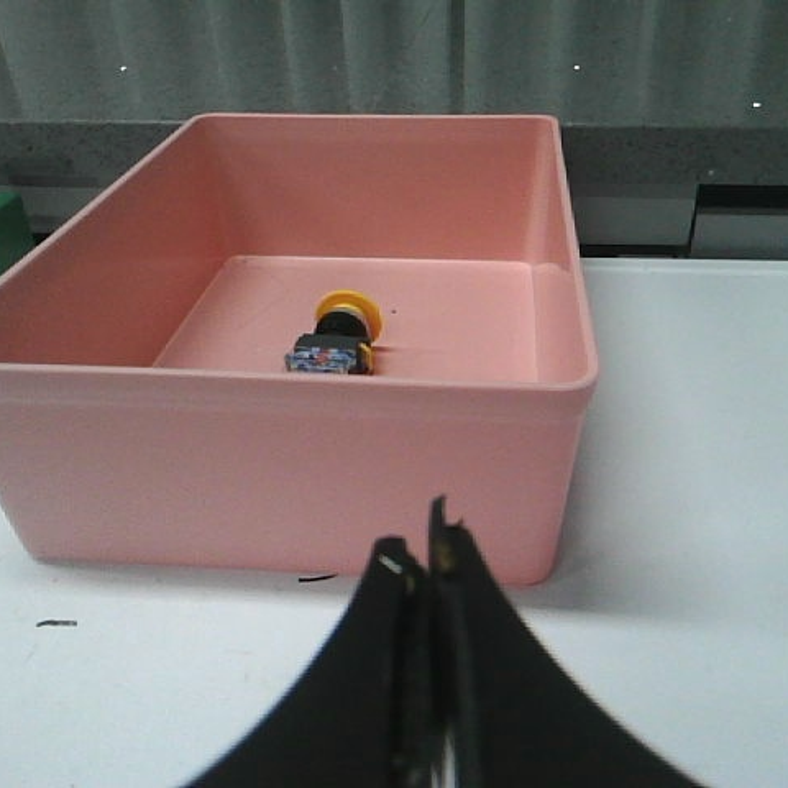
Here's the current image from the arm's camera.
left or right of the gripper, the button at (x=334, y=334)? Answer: left
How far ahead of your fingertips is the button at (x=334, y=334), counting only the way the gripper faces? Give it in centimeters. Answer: 31.6
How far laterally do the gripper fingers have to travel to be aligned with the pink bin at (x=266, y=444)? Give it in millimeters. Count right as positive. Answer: -54
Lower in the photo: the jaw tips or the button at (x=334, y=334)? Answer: the jaw tips
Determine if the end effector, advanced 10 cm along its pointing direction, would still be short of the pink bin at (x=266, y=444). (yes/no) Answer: yes
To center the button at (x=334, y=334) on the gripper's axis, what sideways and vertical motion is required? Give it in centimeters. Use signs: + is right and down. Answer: -4.6, 6.1
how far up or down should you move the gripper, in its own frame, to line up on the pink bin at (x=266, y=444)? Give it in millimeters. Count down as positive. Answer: 51
